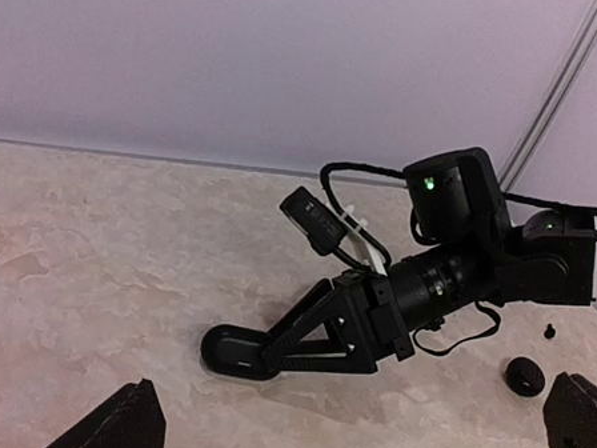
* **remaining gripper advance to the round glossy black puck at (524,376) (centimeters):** 24.7
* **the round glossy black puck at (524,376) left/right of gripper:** right
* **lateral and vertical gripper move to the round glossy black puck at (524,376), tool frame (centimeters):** right by 19.0, down by 30.0
